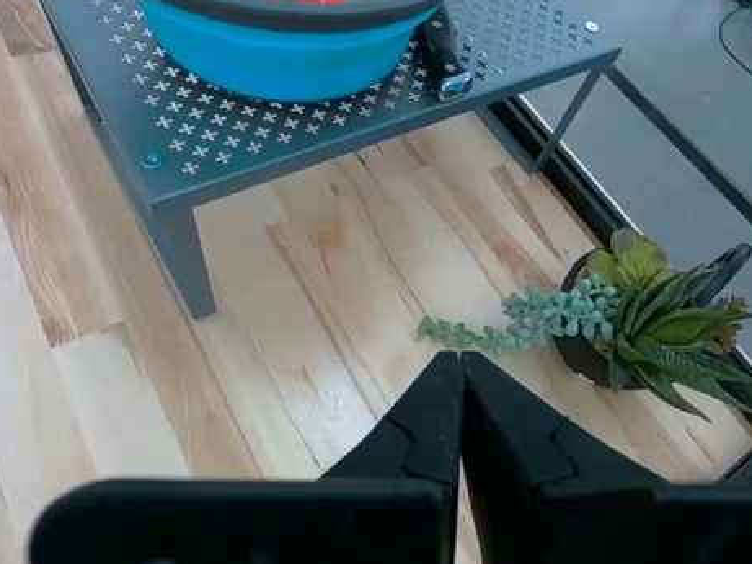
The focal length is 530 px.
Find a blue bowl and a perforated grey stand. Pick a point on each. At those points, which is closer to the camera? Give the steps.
Blue bowl: at (276, 66), depth ≈ 23.4 cm
Perforated grey stand: at (198, 141), depth ≈ 25.7 cm
Comparison: 23.4 < 25.7
Answer: blue bowl
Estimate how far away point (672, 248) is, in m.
1.67
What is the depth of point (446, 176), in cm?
45.9
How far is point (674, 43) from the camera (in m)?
2.26
